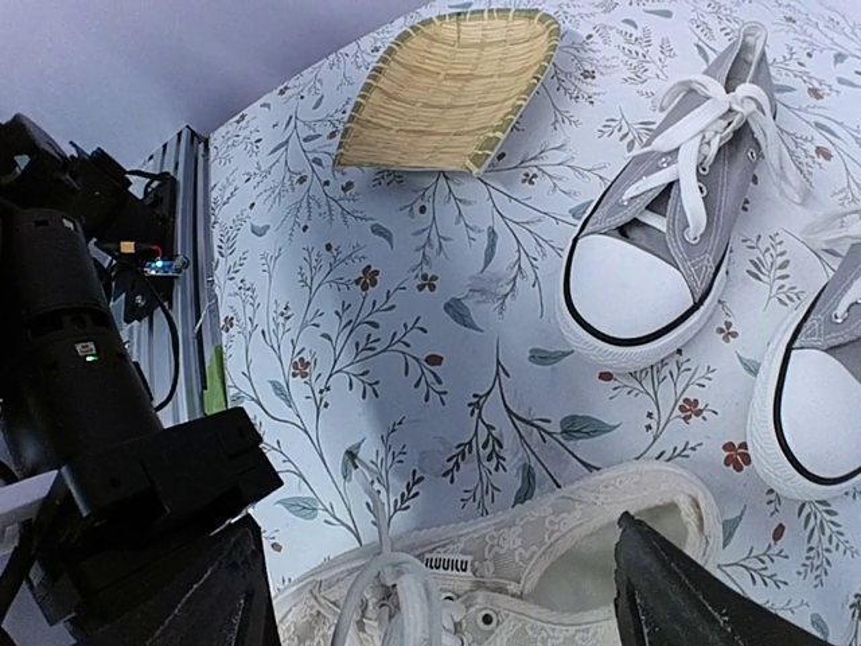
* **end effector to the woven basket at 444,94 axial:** 35 cm
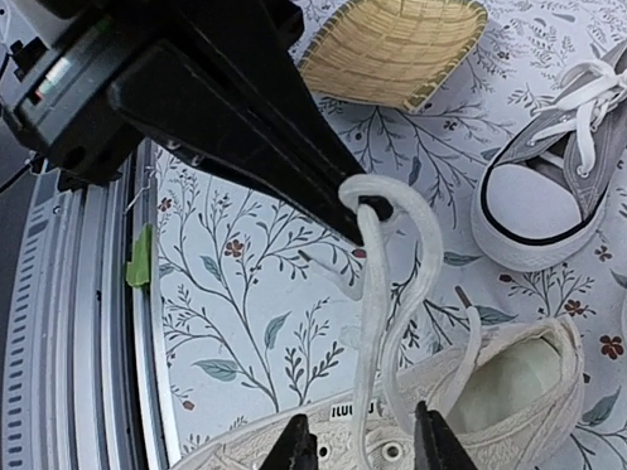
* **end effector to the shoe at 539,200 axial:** 17 cm
